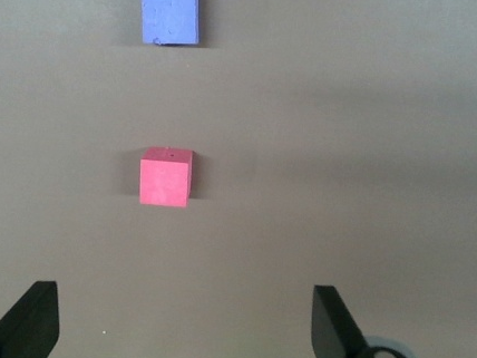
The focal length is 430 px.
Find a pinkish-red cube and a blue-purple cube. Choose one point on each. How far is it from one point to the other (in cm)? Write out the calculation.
Pinkish-red cube: pixel (166, 179), depth: about 54.2 cm
Blue-purple cube: pixel (171, 18), depth: about 49.3 cm
Offset in the image plane: about 18.7 cm
Depth offset = 54.2 - 49.3 = 4.9 cm
Distance = sqrt(offset in the image plane^2 + depth offset^2) = sqrt(18.7^2 + 4.9^2) = 19.3 cm
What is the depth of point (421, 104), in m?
0.566
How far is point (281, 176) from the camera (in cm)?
59.8
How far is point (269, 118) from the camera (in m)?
0.578
